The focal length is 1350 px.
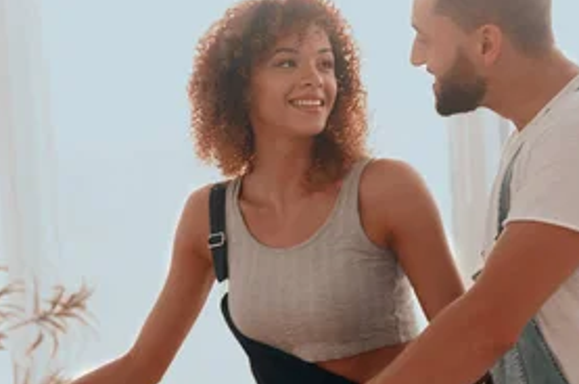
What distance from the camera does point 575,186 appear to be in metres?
1.41

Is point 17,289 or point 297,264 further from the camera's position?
point 17,289

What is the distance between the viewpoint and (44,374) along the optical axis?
319cm

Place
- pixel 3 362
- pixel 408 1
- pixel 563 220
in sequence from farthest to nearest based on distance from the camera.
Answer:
pixel 3 362
pixel 408 1
pixel 563 220

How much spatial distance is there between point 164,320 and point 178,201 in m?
1.16

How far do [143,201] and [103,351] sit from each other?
1.22ft

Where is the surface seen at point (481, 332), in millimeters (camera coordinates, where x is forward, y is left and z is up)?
(1398, -197, -145)

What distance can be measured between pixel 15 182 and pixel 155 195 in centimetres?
38

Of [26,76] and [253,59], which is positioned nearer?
[253,59]

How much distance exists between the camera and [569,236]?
140cm

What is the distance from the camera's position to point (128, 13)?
316 cm

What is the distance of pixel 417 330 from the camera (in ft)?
6.13

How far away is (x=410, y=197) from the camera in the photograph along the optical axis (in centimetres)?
182

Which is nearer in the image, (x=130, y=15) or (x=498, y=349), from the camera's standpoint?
(x=498, y=349)

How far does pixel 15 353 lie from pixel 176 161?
62cm

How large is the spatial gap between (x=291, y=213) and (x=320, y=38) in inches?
10.5

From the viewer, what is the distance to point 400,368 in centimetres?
140

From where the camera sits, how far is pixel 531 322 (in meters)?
1.52

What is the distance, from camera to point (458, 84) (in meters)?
1.60

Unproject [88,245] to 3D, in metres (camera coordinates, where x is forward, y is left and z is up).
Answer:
(3.25, 0.48, -0.13)

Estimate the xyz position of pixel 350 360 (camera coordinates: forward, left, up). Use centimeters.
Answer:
(180, -8, -22)

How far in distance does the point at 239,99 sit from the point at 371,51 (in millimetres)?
789

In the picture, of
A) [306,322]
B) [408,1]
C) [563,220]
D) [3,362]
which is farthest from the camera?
[3,362]
